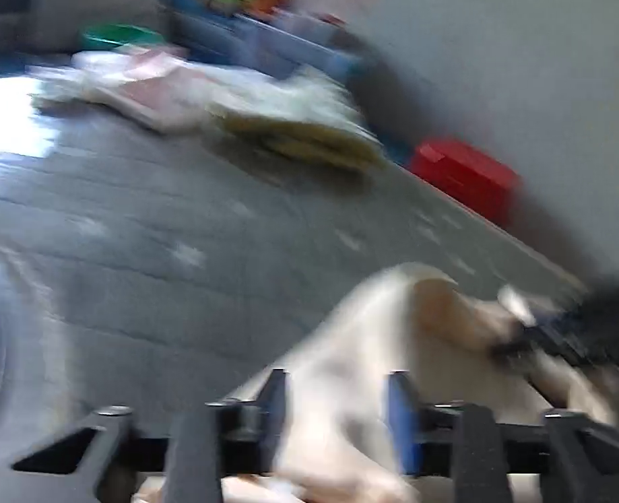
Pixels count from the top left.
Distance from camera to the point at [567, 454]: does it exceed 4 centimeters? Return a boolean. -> true
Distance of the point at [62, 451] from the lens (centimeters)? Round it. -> Roughly 8 centimeters from the viewpoint.
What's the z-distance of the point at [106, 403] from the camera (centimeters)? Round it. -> Approximately 22 centimeters.
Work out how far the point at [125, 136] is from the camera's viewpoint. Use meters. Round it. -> It's about 0.45 meters away.
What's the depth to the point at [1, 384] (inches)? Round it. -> Estimated at 8 inches.
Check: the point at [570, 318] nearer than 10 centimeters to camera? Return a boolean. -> false
